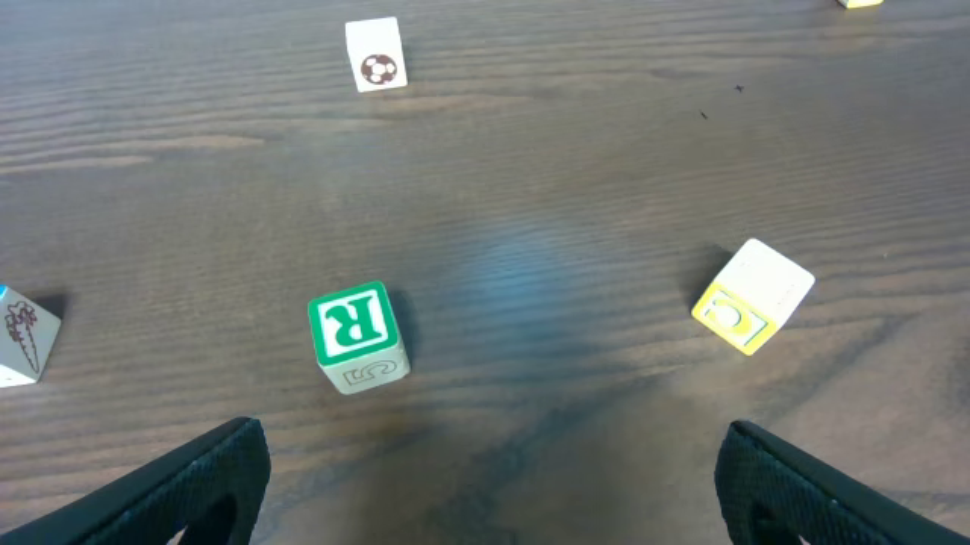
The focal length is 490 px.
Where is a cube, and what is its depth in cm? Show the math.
Location: (32, 326)
Endpoints: (30, 302), (30, 383)
Size in the image = 383 − 302 = 81 px
Physical size ≈ 3.4 cm
Distance = focal length × physical size ÷ size in the image = 490 × 3.4 ÷ 81 = 20.6 cm
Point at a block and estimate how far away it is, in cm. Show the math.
Location: (760, 288)
Endpoints: (722, 336), (782, 257)
Size in the image = √((782 − 722)² + (336 − 257)²) = 99 px
Physical size ≈ 4.0 cm
Distance = focal length × physical size ÷ size in the image = 490 × 4.0 ÷ 99 = 19.8 cm
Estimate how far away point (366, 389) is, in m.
0.201
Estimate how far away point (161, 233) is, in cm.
24.5
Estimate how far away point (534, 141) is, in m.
0.280
